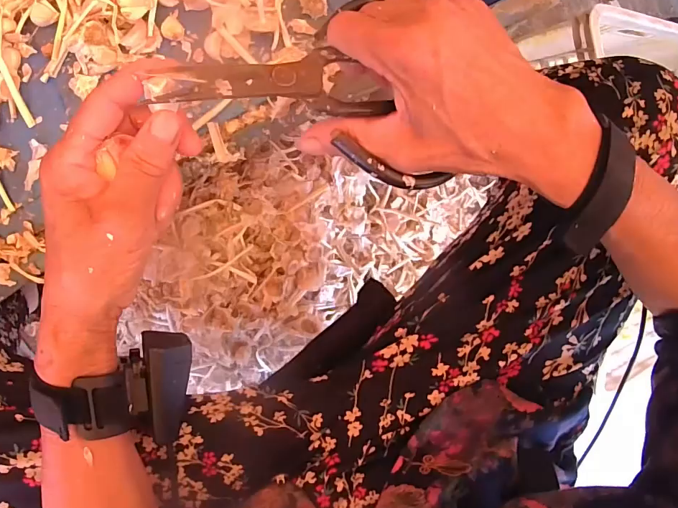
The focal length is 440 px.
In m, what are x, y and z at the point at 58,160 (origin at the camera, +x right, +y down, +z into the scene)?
(-0.128, -0.045, 0.172)

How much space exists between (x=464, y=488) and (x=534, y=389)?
0.09 metres

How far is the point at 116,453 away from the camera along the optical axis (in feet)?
0.68

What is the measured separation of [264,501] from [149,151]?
22.8 centimetres

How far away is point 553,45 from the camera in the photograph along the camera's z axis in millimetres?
498

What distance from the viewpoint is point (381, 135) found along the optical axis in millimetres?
212

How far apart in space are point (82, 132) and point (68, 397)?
5.22 inches

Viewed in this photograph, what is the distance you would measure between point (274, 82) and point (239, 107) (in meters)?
0.16

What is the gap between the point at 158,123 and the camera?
0.19 meters

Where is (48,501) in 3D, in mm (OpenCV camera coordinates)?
(-163, 146, 185)

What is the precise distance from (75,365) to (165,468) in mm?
128

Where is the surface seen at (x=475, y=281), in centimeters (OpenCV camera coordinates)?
(10.0, 1.9, 31.1)

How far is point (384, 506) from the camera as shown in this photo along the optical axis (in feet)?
0.79

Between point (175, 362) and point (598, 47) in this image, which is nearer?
point (175, 362)

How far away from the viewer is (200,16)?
0.33 meters

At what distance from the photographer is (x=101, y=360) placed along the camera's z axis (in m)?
0.20

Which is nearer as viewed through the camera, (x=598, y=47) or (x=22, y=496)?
(x=22, y=496)

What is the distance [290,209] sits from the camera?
19.35 inches

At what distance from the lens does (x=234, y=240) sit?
46.6cm

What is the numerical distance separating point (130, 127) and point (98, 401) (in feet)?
0.48
